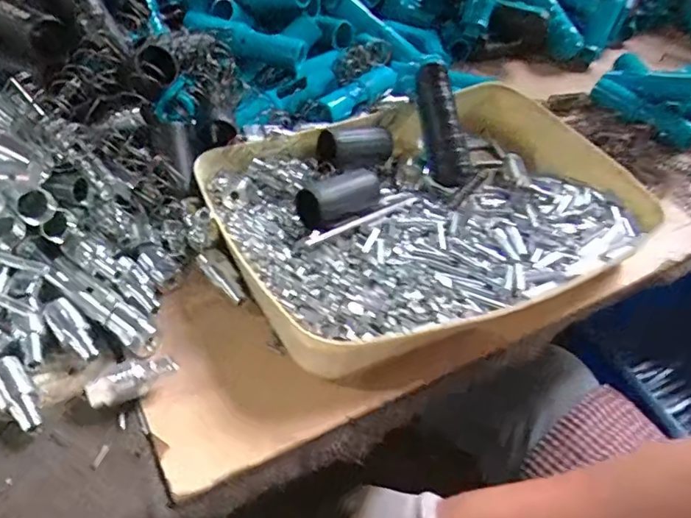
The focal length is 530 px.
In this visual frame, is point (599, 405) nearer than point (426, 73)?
No

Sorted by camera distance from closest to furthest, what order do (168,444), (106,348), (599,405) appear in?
1. (168,444)
2. (106,348)
3. (599,405)

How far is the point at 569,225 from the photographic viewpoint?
1.430ft

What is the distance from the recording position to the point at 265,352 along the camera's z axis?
0.361m

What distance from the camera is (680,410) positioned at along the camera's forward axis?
70.3 cm

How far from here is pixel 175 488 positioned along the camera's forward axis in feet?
0.940

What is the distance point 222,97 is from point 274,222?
0.121 metres

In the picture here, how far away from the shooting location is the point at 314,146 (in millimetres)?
453

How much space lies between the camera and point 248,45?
1.624ft

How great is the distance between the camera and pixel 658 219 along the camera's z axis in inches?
17.66

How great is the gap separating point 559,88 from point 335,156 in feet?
1.394

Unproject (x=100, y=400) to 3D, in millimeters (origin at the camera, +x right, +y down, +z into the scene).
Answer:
(-146, 84, 306)

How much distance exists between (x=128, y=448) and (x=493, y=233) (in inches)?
11.52

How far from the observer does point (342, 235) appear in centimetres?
39.1

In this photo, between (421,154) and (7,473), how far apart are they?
1.291ft

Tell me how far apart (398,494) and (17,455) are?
0.924 ft

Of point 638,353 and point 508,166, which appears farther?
point 638,353

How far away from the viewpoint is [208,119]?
16.63 inches

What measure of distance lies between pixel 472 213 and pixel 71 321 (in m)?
0.312

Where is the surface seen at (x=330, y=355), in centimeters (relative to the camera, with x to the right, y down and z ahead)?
(-0.9, 5.8, 31.8)

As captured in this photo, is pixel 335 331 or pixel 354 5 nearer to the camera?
pixel 335 331

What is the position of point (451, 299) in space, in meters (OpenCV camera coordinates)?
(0.069, 0.027, 0.353)

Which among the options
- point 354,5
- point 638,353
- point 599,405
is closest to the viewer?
point 599,405
